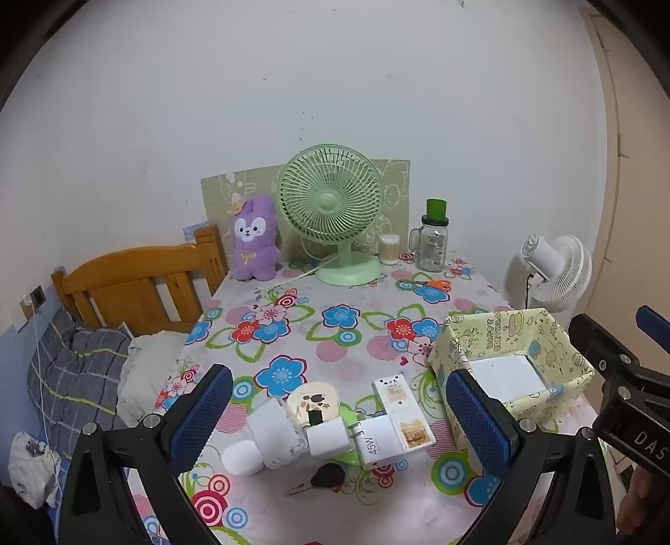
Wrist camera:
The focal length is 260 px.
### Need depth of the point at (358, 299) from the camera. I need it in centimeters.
approximately 56.3 centimeters

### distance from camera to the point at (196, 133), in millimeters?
approximately 541 millimeters

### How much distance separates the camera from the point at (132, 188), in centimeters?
approximately 57.8 centimeters

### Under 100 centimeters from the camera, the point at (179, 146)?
yep

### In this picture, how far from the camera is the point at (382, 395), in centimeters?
approximately 32.1 centimeters

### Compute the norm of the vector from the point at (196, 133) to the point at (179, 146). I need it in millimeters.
approximately 65 millimeters

